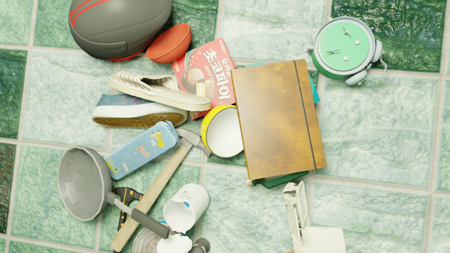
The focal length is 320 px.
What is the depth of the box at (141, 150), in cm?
74.2
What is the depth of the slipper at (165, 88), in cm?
71.0
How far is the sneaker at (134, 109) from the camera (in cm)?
76.6
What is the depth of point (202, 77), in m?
0.736
